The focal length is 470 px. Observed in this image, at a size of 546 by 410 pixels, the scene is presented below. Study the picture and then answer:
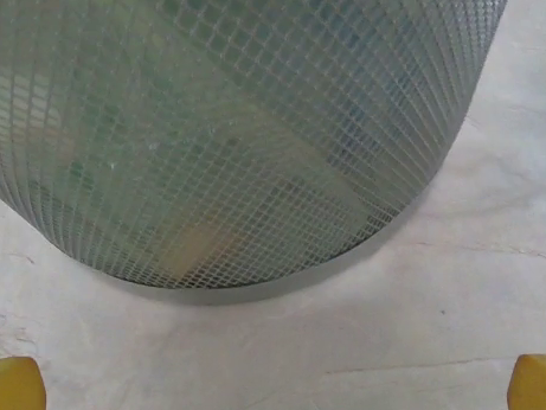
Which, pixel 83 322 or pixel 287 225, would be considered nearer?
pixel 287 225

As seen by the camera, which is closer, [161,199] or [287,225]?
[161,199]

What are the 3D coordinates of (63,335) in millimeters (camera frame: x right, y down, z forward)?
(-83, 52, 181)

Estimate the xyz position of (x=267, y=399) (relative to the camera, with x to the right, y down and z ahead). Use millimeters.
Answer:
(-2, 67, 160)

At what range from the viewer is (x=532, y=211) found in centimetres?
19.0

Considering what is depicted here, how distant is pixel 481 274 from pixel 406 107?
0.289 feet

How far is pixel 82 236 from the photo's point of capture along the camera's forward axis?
146 millimetres

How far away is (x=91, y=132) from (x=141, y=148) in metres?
0.011

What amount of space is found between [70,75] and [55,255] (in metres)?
0.143

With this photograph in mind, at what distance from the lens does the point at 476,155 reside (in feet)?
0.686

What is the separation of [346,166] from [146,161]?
53mm

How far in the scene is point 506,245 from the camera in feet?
0.599

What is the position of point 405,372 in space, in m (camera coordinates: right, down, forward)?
(0.046, 0.058, 0.160)

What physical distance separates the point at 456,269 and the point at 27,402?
5.89 inches

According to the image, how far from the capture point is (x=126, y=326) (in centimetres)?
18.1

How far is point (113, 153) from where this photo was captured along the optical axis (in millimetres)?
101

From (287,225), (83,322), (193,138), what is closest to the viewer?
(193,138)

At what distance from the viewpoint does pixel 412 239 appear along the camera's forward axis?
0.188 m

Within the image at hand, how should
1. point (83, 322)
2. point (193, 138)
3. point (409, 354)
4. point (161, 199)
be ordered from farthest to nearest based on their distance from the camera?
point (83, 322) → point (409, 354) → point (161, 199) → point (193, 138)

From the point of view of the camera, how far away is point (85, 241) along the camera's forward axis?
15.0cm

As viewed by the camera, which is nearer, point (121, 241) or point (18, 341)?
point (121, 241)

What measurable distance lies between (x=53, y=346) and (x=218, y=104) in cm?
13.7

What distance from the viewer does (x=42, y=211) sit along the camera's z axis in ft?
0.448
